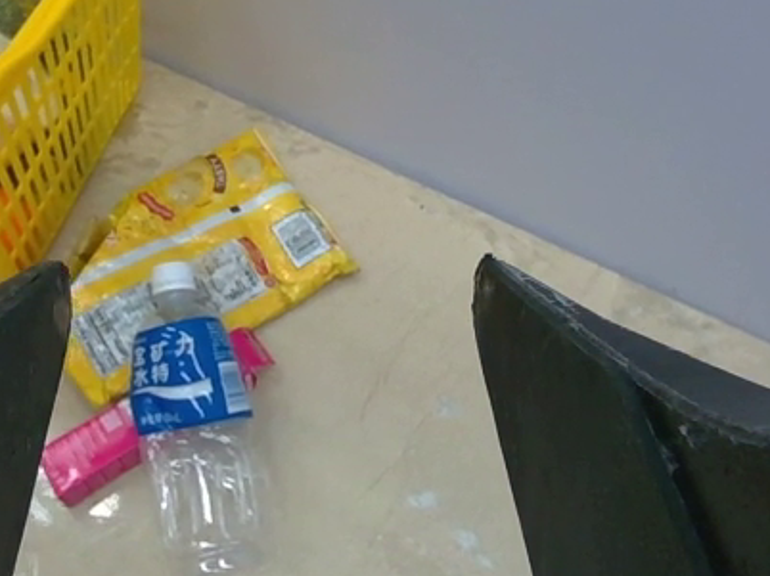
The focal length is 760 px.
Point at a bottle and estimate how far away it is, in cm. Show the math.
Position in the image: (190, 395)
Endpoints: (159, 264), (227, 571)
Size in pixels = sqrt((227 - 159)**2 + (571 - 264)**2) = 314 px
Physical size ~ 21.1 cm
Depth = focal length * physical size / size in pixels = 760 * 21.1 / 314 = 51.1 cm
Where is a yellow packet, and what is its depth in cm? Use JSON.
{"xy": [225, 213], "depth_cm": 63.1}
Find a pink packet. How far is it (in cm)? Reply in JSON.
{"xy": [83, 460], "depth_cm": 50.9}
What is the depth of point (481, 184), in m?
0.648
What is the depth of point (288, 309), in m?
0.609
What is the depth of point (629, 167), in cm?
54.9
